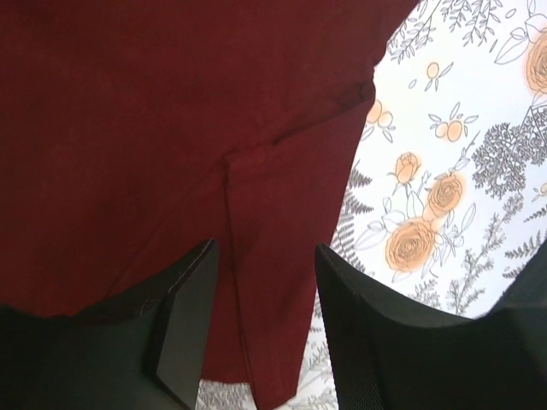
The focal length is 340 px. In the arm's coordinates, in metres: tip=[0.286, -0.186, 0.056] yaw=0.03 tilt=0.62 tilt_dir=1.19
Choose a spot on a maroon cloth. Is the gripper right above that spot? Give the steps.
Maroon cloth: pixel (167, 125)
Where the gripper would land: (244, 218)
Offset right in the picture ≈ -0.037 m
Offset up in the picture ≈ 0.050 m
Picture right, in the arm's axes = (cos(yaw), sin(yaw)) = (cos(0.03), sin(0.03)) = (1.000, 0.030)
Picture up, in the arm's axes = (-sin(yaw), cos(yaw)) = (-0.030, 1.000)
Move = offset right · picture right + offset up · picture up = -0.037 · (1.000, 0.030) + 0.050 · (-0.030, 1.000) = (-0.038, 0.049) m
New position = tip + move = (0.286, -0.186) + (-0.038, 0.049) = (0.248, -0.137) m
Length of the move = √((-0.038)² + 0.049²) = 0.062 m
Lined up (within 0.02 m)? 0.062 ≥ 0.02, so no
